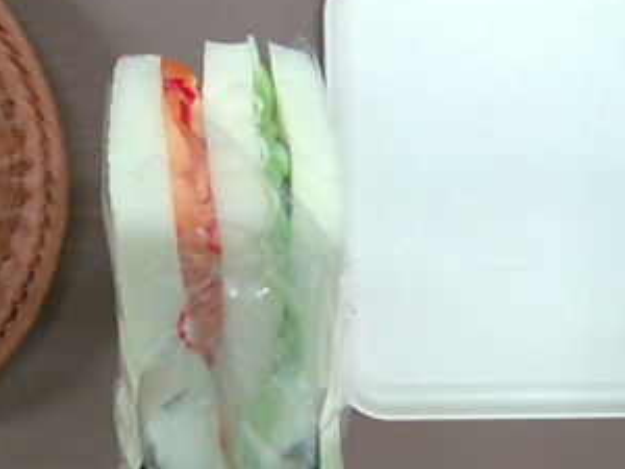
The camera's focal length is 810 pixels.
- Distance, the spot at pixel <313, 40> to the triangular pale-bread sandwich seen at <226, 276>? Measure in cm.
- 32.1 centimeters
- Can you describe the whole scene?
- A sandwich in clear plastic wrap, with white bread and layers of orange-red and green filling, lies on a grey-brown surface. To its right is a plain white tray or lid with rounded corners. Part of a brown item with a braided-looking edge shows at the left.
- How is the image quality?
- The image is evenly lit but a little soft and low in detail.
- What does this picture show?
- It shows a plastic-wrapped sandwich between a flat white tray-like object and the edge of a brown, woven-looking item.
